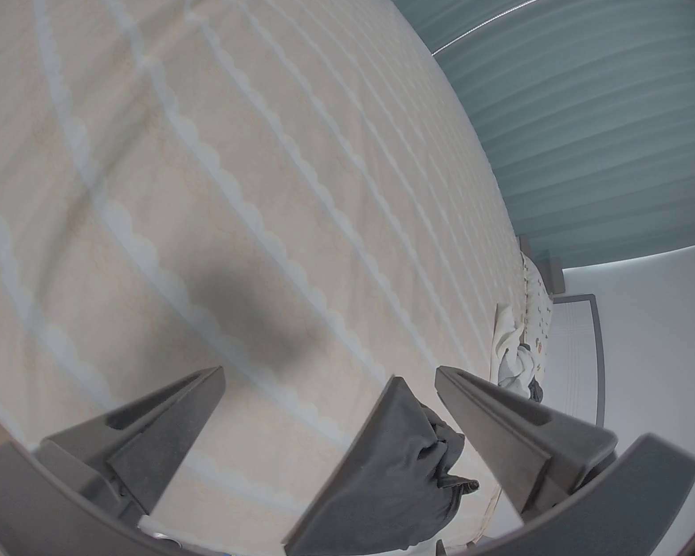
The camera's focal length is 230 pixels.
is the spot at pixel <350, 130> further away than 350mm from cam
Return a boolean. false
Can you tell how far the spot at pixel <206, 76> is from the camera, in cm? Maybe 13.0cm.
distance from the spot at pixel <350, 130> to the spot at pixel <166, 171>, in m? I'd say 0.213m.
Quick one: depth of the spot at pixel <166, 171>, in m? I'd estimate 0.116m.
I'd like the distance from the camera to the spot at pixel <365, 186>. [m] The spot at pixel <365, 186> sits about 0.254m away.
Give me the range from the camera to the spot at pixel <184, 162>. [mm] Around 124mm.
